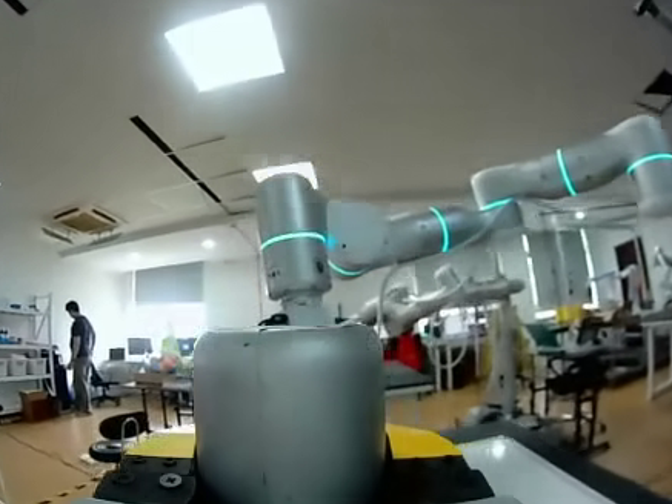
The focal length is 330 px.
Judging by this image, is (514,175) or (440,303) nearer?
(514,175)

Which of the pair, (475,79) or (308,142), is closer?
(475,79)

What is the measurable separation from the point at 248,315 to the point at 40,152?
3573 millimetres

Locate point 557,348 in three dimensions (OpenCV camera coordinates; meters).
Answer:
(1.558, 0.602, 1.805)

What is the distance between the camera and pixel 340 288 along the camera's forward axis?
184.44 inches

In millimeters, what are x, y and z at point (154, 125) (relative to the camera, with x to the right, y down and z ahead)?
(-1361, -1031, 2110)

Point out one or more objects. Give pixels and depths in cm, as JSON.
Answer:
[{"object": "probe", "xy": [292, 494], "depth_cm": 6.1}]

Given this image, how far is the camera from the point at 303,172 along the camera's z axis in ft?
10.56

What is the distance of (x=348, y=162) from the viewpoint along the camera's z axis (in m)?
3.20

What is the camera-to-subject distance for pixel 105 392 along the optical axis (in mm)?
3848

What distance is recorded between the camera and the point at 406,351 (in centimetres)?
428.6

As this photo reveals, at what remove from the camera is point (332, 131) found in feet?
8.74

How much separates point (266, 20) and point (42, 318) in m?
4.79

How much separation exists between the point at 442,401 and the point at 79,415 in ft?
15.37

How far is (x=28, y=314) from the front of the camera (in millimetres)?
2924

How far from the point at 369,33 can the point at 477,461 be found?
6.820 feet

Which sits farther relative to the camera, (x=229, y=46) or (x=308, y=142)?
(x=308, y=142)

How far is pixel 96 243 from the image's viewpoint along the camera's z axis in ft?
12.80
